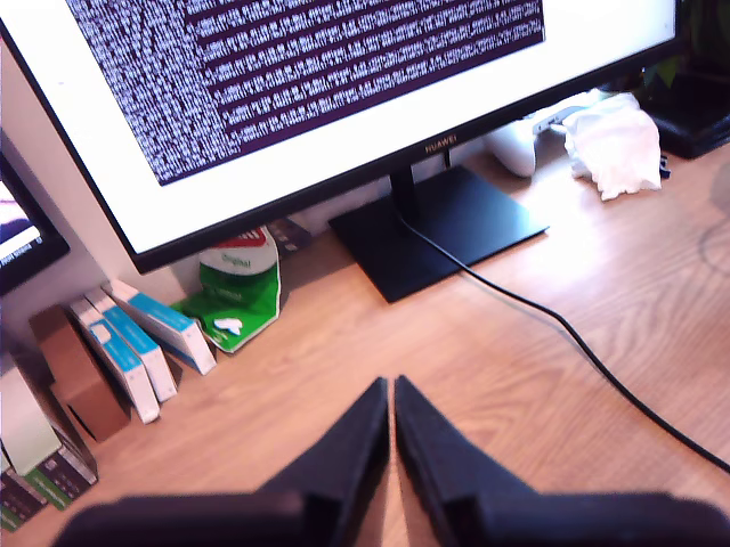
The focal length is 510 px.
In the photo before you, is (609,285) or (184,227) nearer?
(184,227)

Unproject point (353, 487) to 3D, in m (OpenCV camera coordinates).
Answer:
(-0.004, 0.032, 0.082)

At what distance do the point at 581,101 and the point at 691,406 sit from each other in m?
0.393

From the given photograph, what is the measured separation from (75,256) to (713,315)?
0.560m

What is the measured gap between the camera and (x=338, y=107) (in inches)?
16.27

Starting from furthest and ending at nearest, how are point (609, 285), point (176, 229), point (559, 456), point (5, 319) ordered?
point (5, 319), point (609, 285), point (176, 229), point (559, 456)

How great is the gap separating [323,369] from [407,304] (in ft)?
0.333

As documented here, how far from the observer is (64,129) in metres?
0.351

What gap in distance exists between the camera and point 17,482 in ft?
1.193

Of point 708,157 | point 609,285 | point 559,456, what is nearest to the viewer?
point 559,456

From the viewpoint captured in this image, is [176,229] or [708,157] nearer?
[176,229]

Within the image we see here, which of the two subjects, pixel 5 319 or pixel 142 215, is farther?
pixel 5 319

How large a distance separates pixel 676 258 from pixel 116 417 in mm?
496

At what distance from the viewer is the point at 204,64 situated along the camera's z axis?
36.5 cm

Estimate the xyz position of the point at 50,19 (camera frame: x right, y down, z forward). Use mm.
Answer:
(-205, -166, 322)

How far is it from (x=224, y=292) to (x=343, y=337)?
6.08 inches

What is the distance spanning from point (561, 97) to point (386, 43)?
0.187 metres

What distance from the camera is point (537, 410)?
365mm

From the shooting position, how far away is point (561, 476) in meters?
0.324

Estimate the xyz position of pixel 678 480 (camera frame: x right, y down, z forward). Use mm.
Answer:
(178, 117, 307)

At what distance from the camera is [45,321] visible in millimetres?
491

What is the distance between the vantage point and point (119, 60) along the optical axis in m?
0.346

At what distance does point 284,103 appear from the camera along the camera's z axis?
39.7cm
